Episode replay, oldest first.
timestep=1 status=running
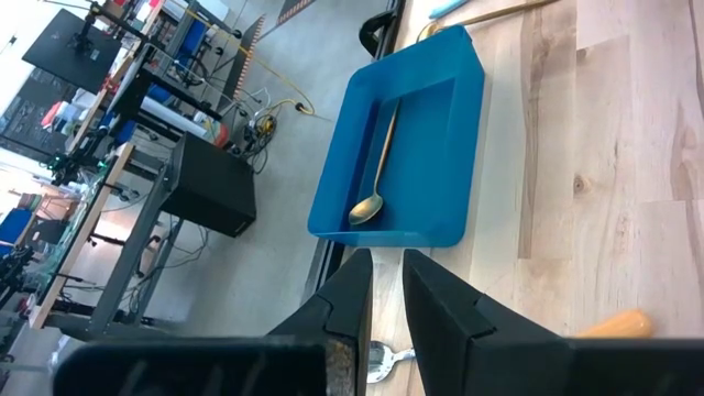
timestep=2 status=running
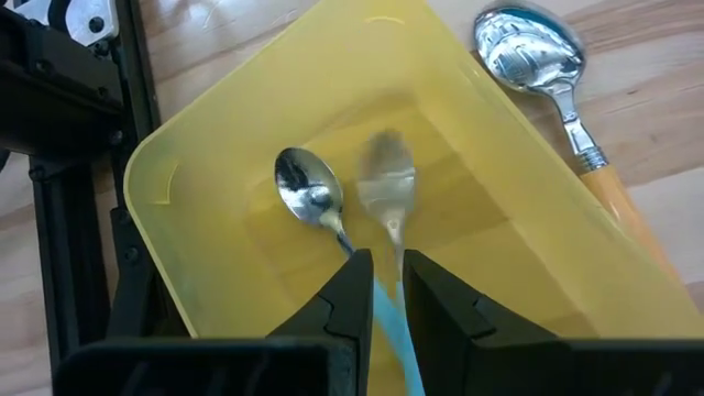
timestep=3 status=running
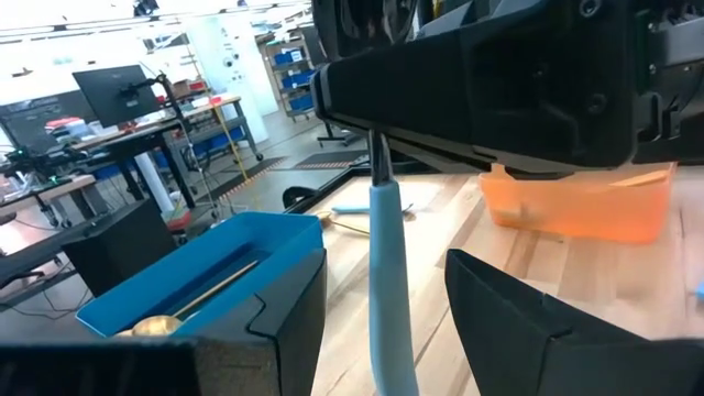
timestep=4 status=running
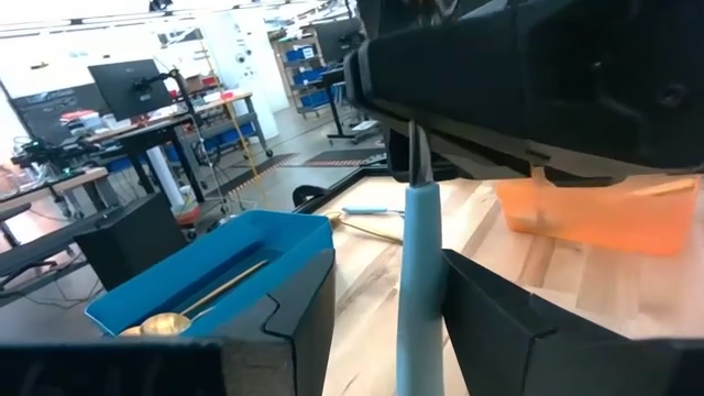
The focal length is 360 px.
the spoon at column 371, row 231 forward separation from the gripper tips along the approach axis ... 40.3 cm
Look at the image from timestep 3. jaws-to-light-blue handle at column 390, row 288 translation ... 0.0 cm to the right / 0.7 cm down / 0.4 cm back
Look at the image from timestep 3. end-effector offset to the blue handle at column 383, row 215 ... 0.2 cm to the left / 1.7 cm up / 0.3 cm back
